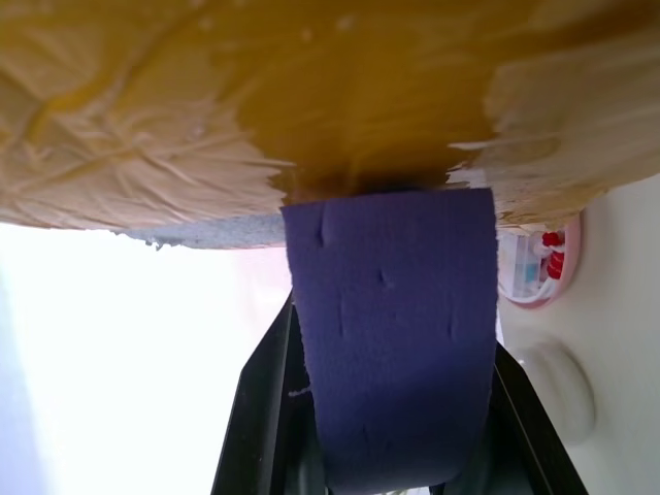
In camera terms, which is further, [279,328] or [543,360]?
[543,360]

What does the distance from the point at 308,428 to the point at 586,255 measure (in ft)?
1.237

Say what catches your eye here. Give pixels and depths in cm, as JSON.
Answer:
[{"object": "purple strap", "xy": [397, 330], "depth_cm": 5.7}]

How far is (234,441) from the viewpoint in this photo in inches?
2.31

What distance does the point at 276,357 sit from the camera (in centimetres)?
6.8

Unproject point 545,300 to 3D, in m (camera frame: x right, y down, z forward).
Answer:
(0.222, 0.053, 0.418)

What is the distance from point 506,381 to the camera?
69 mm

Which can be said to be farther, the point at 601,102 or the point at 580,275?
the point at 580,275

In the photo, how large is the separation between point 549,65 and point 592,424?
466 mm

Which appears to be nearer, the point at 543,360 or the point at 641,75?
the point at 641,75

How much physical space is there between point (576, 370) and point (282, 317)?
0.410m

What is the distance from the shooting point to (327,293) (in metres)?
0.055

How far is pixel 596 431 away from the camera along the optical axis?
39.3cm

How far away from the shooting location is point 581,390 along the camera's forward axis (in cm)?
38.2

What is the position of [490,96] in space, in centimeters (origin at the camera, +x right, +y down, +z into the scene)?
(1.7, -1.6, 4.3)

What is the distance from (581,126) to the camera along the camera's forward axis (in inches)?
2.02

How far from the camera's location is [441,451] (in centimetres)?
6.2

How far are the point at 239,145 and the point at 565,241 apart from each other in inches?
14.92
